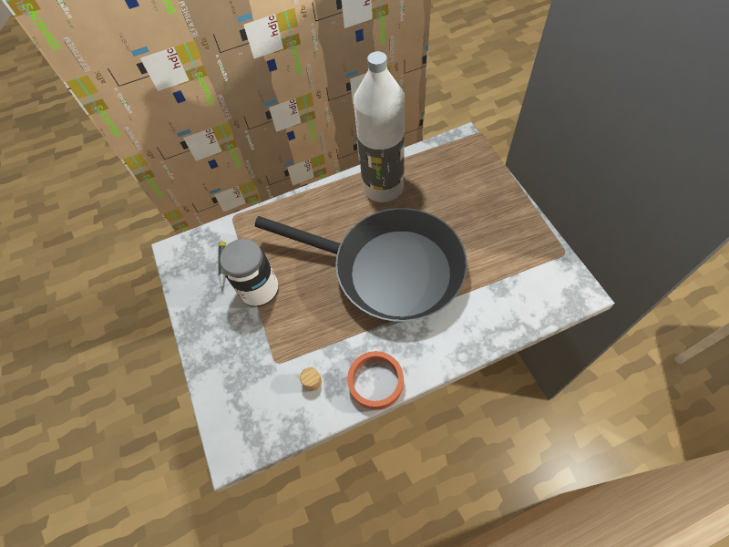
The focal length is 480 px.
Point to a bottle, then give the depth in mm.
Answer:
(380, 130), 819 mm

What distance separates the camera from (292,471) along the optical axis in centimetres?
161.5

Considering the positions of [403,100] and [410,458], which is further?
[410,458]

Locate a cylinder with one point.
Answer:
(311, 378)

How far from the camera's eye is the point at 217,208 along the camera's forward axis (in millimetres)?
1316

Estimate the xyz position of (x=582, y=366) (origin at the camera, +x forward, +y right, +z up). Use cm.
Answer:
(135.4, 62.2, -26.6)

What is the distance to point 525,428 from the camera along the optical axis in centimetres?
163.3

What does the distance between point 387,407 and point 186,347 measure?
1.249 ft

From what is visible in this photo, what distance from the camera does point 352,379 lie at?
0.792m

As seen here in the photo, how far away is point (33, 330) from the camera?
193.9 cm

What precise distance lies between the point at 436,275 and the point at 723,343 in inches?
57.47

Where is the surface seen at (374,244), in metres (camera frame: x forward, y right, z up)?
(0.940, 0.021, 0.057)

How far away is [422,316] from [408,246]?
6.84 inches

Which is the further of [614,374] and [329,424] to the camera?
[614,374]

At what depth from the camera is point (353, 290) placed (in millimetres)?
882

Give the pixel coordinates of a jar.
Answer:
(249, 272)

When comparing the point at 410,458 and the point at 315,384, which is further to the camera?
the point at 410,458

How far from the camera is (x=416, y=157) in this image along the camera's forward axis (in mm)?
1047

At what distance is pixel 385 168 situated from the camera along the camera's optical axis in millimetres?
902

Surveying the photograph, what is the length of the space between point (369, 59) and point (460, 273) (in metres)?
0.392
